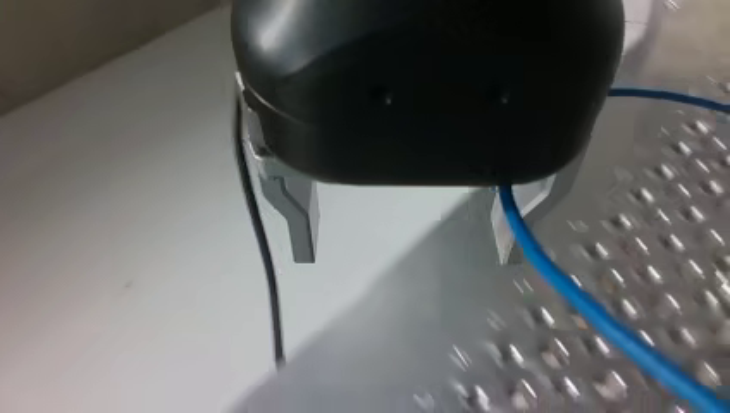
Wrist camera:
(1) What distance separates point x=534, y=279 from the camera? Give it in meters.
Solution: 0.202 m.
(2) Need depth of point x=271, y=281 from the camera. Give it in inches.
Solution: 9.1 in.
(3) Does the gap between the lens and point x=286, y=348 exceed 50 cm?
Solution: No.
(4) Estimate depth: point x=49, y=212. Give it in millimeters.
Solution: 290 mm.
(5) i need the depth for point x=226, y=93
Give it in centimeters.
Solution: 36.0 cm.
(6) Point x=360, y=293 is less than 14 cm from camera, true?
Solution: No.
